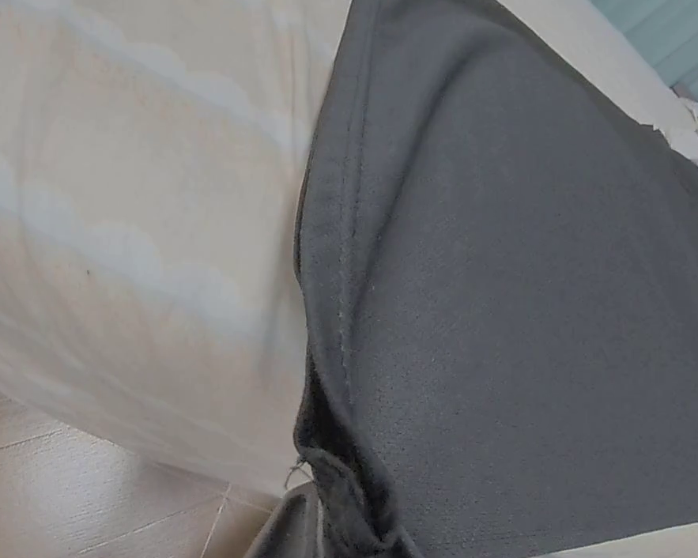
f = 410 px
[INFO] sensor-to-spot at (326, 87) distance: 7.3 in
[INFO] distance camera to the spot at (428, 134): 7.8 in
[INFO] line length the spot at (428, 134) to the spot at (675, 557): 18.2 in
